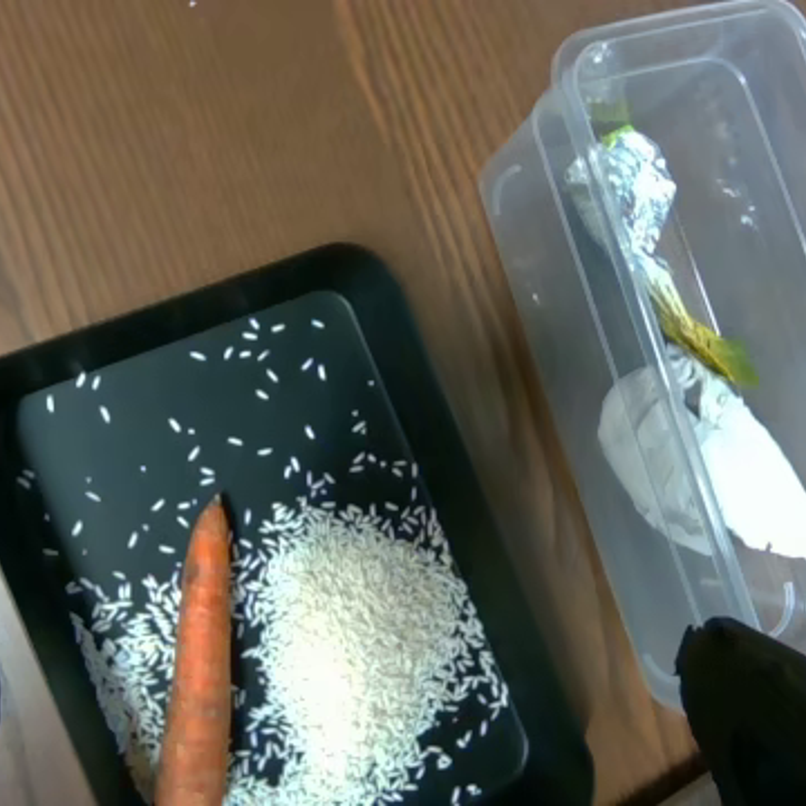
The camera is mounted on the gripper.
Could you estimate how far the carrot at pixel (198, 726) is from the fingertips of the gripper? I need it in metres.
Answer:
0.218 m
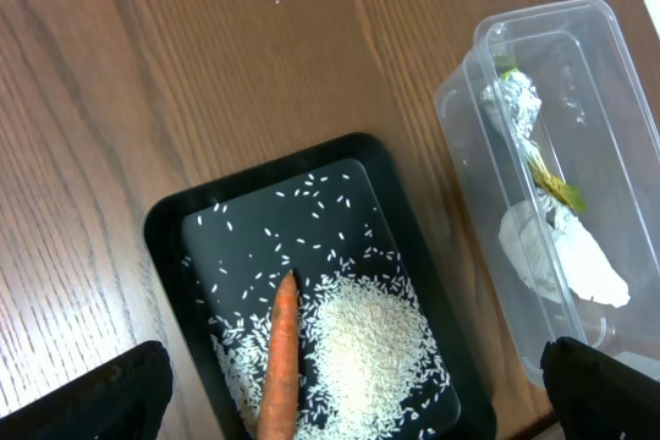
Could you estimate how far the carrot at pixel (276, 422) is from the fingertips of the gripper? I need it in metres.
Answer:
0.223 m
